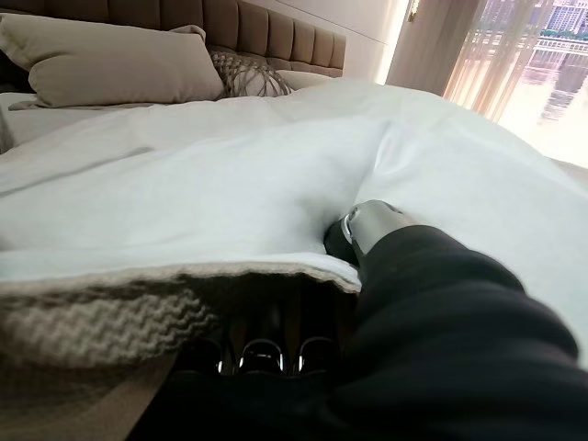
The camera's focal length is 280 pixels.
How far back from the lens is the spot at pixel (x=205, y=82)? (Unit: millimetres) 1031 millimetres
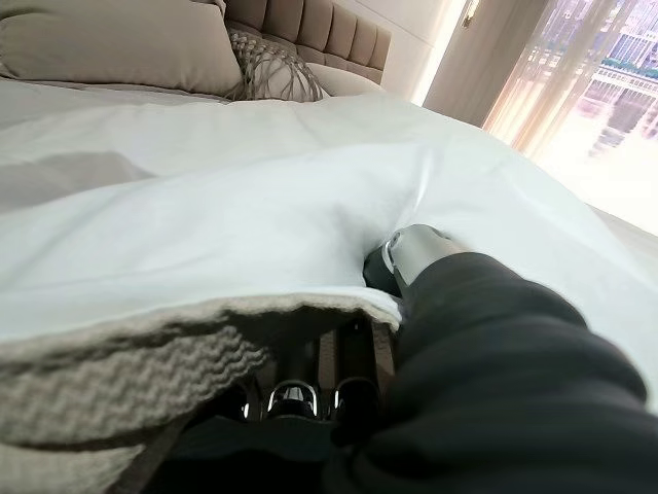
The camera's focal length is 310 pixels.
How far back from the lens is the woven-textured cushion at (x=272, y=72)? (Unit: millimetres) 1037 millimetres
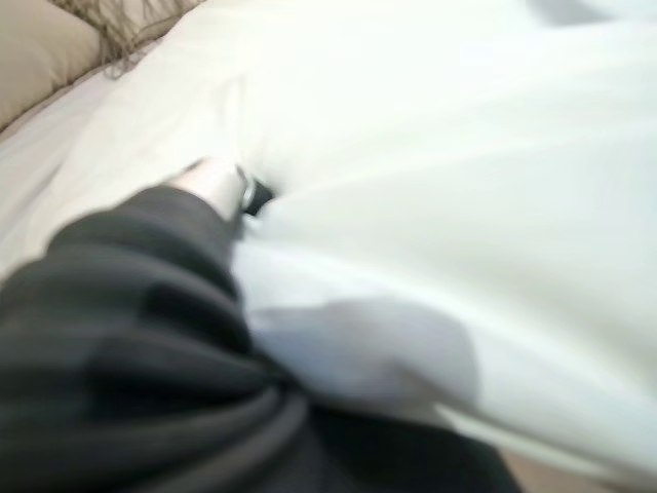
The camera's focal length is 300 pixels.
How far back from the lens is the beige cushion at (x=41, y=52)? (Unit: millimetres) 653 millimetres
